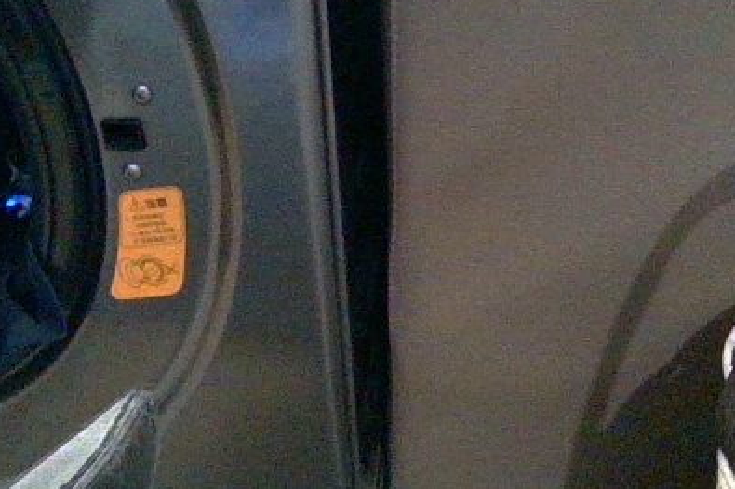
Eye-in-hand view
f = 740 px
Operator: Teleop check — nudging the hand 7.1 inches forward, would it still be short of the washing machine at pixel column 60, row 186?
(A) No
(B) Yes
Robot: (B) Yes
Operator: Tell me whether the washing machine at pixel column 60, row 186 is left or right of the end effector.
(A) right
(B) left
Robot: (B) left
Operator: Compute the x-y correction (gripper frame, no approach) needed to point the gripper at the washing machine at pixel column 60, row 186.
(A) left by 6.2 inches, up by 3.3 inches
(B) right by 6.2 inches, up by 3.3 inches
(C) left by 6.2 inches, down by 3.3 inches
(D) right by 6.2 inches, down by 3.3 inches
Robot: (C) left by 6.2 inches, down by 3.3 inches
